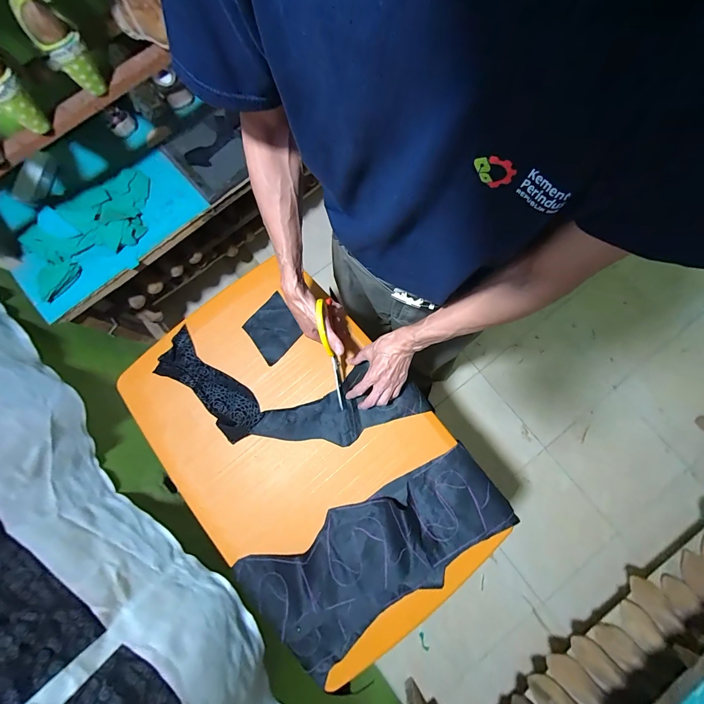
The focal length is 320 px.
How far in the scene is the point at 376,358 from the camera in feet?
1.878

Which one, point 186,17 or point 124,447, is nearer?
point 186,17

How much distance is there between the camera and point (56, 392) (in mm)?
717

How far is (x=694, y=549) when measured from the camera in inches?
40.90

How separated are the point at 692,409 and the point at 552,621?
1101 millimetres

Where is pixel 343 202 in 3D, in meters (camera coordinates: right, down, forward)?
(-0.010, -0.187, 0.393)

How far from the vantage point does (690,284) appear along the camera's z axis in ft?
4.539

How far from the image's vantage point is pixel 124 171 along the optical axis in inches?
35.64

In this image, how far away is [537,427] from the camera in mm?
1356

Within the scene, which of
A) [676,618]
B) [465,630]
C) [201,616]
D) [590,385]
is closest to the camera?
[201,616]

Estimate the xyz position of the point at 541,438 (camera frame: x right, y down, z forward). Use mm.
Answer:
(807, 367, 1345)

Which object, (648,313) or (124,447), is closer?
(124,447)

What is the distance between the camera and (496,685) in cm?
119.0

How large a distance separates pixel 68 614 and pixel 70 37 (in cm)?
93.7

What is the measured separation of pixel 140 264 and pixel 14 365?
14.16 inches

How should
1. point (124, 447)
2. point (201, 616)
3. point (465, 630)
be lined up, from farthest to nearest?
point (465, 630) > point (124, 447) > point (201, 616)

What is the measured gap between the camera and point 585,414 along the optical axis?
1.370 meters

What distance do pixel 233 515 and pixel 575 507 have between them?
1383 mm

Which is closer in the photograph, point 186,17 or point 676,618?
point 186,17

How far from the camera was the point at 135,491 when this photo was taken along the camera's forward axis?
77.5 cm

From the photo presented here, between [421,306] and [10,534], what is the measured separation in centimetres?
73.8

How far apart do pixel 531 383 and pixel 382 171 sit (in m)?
1.392

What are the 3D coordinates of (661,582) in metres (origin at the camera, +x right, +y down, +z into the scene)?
(1.012, 0.755, 1.032)
